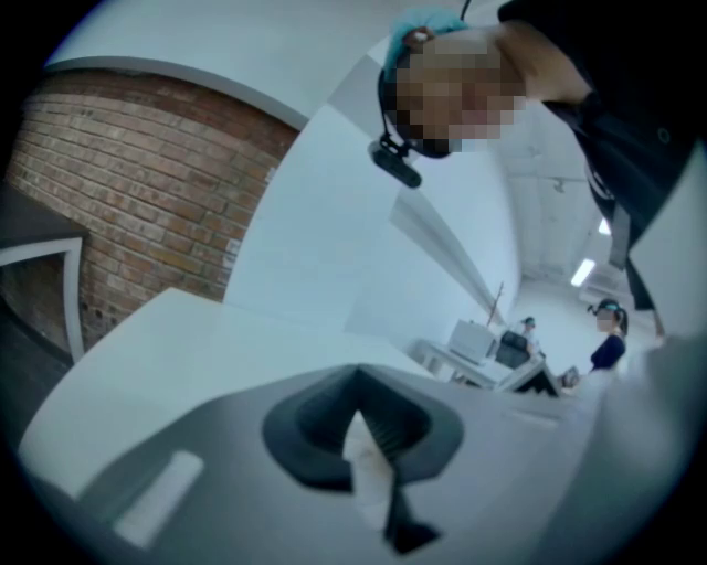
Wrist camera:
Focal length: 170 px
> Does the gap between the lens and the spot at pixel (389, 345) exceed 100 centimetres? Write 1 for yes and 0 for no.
0
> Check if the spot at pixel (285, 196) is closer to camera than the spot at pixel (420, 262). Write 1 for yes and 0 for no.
1
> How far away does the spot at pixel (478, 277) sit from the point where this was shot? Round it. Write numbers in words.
one hundred forty-three centimetres
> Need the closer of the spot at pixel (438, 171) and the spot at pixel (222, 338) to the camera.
the spot at pixel (222, 338)
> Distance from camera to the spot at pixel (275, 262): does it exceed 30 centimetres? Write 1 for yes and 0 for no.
1
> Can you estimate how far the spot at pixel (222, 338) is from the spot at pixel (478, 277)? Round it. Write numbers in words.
one hundred eighty-eight centimetres
